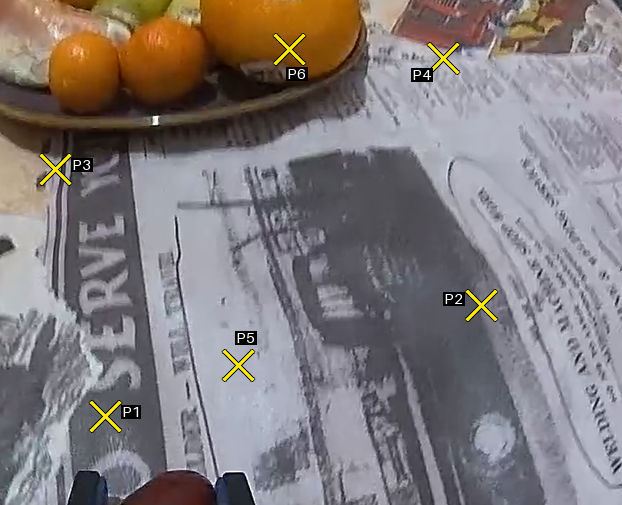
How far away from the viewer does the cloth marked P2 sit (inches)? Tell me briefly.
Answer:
Depth: 6.7 inches.
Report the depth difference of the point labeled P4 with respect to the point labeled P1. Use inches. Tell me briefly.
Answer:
5.3 inches behind.
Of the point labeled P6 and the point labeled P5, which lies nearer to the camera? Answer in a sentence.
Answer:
Pretty sure it's the point labeled P5.
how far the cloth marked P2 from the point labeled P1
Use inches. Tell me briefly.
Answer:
About 4.6 inches.
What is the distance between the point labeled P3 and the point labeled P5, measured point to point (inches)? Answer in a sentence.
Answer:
The distance is about 4.5 inches.
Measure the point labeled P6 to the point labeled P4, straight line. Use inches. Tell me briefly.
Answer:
Around 4.1 inches, point to point.
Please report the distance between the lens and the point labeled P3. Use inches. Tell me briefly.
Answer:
Somewhere near 7.7 inches.
